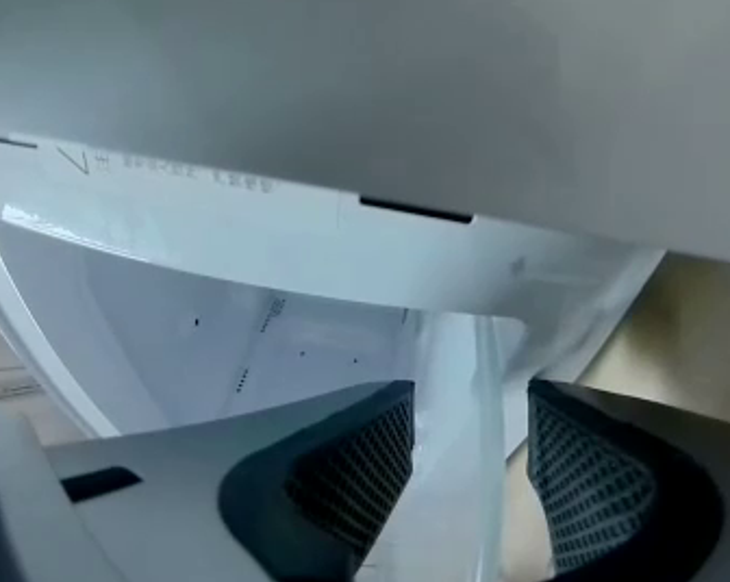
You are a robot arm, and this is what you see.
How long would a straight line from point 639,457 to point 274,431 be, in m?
Straight line: 0.079 m.
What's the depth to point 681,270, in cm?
About 7.8 cm.
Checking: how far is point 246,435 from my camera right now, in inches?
About 3.0 in from the camera.
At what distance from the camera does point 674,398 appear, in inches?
Looks like 3.1 in.
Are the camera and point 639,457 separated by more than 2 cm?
Yes.
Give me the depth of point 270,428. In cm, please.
About 7.9 cm.
